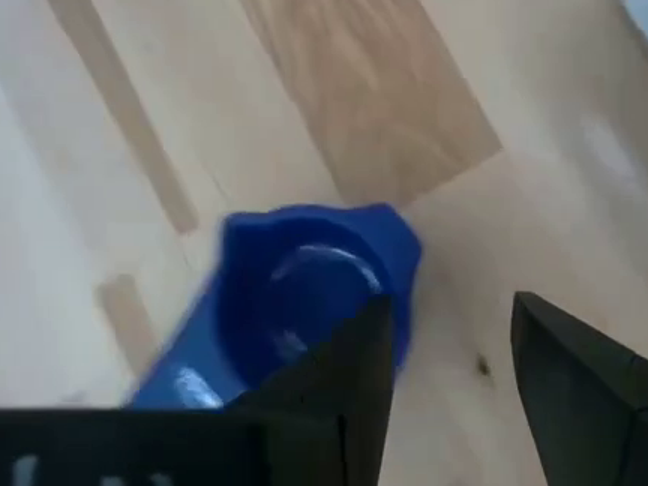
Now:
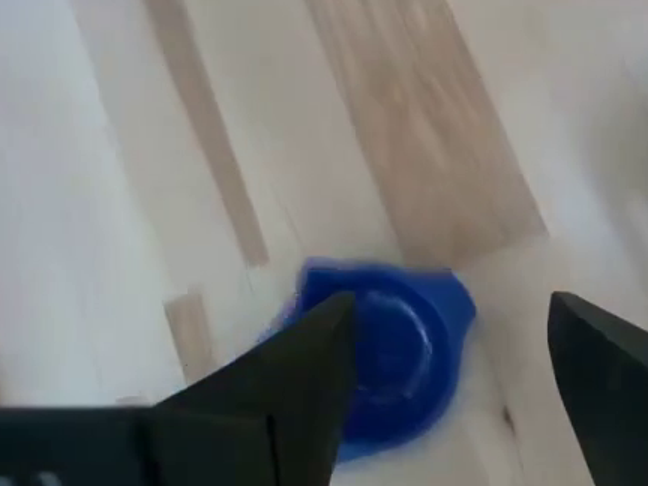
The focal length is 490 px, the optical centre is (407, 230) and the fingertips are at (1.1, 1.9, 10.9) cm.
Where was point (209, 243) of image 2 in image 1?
[132, 216]
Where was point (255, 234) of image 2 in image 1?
[180, 198]
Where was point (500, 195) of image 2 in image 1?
[444, 112]
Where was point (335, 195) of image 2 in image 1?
[259, 140]
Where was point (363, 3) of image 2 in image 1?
out of view
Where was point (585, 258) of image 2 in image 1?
[548, 175]
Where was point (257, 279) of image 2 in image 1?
[188, 247]
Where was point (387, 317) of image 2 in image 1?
[324, 265]
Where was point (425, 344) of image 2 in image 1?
[372, 285]
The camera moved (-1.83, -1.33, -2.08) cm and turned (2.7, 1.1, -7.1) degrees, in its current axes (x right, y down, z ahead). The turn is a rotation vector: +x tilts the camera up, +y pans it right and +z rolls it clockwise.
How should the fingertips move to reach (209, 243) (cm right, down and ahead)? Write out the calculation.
Same point in image 1: (132, 216)
Lens distortion: small
With the camera's turn undone = (132, 216) rotated by (-2.7, -1.1, 7.1) degrees = (123, 204)
Disparity in x = 123 − 209 = -86 px
Pixels from centre = 123 − 407 = -284 px
Depth = (focal length × move right − pixels from centre × move ahead) / disparity = (490 × (-1.83) − (-284) × (-2.08)) / (-86) = (-896.7 − 590.72) / (-86) = -1487.42 / (-86) = 17.3 cm
Right of the camera = (x − centre x) × depth / focal length = (209 − 407) × 17.3 / 490 = -7.0 cm
Down from the camera = (y − centre y) × depth / focal length = (243 − 230) × 17.3 / 490 = 0.5 cm
Offset = (right, down, depth) − fingertips = (-7.0, 0.5, 17.3) − (1.1, 1.9, 10.9) = (-8.1, -1.4, 6.4) cm
Between the fingers? no
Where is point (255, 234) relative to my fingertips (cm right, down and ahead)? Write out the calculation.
Same point in image 1: (180, 198)
Lens distortion: small
With the camera's turn undone = (180, 198) rotated by (-2.7, -1.1, 7.1) degrees = (174, 192)
Disparity in x = 174 − 255 = -81 px
Pixels from centre = 174 − 407 = -233 px
Depth = (focal length × move right − pixels from centre × move ahead) / disparity = (490 × (-1.83) − (-233) × (-2.08)) / (-81) = (-896.7 − 484.64) / (-81) = -1381.34 / (-81) = 17.1 cm
Right of the camera = (x − centre x) × depth / focal length = (255 − 407) × 17.1 / 490 = -5.3 cm
Down from the camera = (y − centre y) × depth / focal length = (234 − 230) × 17.1 / 490 = 0.1 cm
Offset = (right, down, depth) − fingertips = (-5.3, 0.1, 17.1) − (1.1, 1.9, 10.9) = (-6.4, -1.8, 6.2) cm
Between the fingers? no
